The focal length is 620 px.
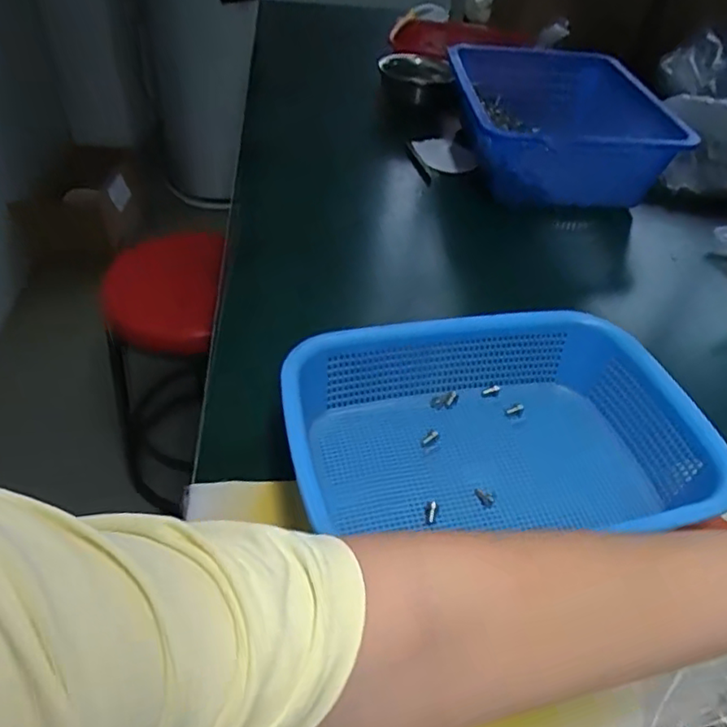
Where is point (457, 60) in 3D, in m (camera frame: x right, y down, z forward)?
(0.129, -0.417, 0.859)

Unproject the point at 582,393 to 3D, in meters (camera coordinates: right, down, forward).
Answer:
(0.189, 0.026, 0.539)

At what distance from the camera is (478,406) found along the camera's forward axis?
526 mm

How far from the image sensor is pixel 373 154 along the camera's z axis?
111.5cm

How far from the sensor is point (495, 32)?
3.682ft

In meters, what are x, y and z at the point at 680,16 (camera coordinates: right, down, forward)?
(0.567, -0.621, 1.117)

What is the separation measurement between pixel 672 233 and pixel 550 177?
0.175 meters

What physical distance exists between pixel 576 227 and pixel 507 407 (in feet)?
1.469

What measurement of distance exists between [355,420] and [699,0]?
1.104m

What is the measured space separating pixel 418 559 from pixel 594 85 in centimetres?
88.6

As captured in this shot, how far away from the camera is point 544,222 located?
2.912ft

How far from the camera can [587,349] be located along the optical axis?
51.6 centimetres

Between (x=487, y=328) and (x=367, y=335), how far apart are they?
10.1 centimetres

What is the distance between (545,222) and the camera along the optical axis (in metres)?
0.885

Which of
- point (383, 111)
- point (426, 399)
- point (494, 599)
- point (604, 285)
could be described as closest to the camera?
point (494, 599)

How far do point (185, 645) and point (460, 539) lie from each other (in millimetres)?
117

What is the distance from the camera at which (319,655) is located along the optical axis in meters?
0.212

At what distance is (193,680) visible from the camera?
0.192 m

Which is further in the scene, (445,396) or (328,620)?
(445,396)

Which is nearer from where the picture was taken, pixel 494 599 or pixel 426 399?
pixel 494 599

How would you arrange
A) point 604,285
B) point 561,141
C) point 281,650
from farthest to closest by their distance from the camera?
point 604,285
point 561,141
point 281,650

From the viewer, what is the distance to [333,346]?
47.2 cm

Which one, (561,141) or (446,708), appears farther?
(561,141)
